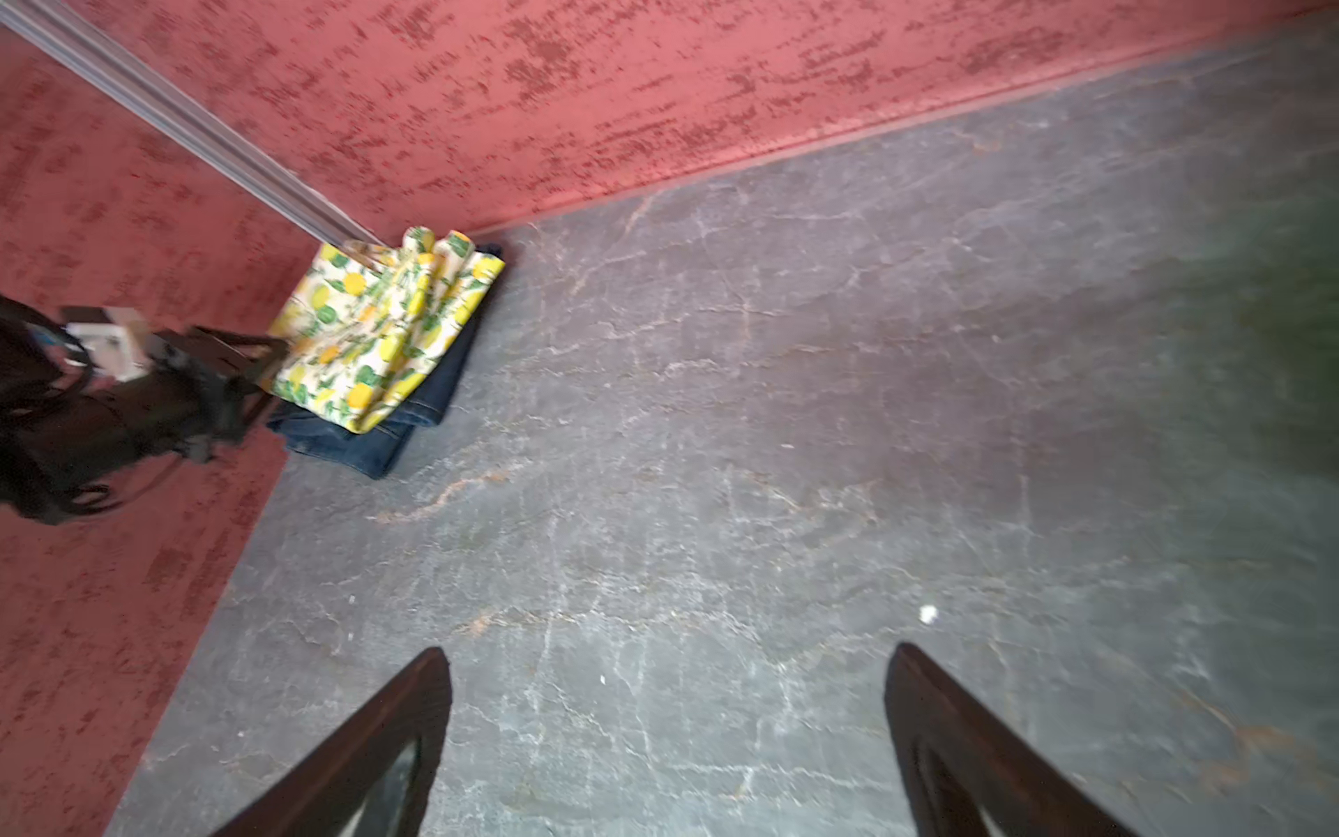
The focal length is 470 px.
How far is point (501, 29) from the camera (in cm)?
34.6
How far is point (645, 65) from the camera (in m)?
0.344
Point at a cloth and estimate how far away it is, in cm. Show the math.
Position in the image: (379, 309)
Edges: (312, 412), (429, 230)
Apparent size = sqrt((429 - 312)**2 + (412 - 230)**2) = 216 px
Real size ~ 19.3 cm
Distance = focal length * real size / apparent size = 470 * 19.3 / 216 = 42.0 cm
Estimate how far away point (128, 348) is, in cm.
39.8
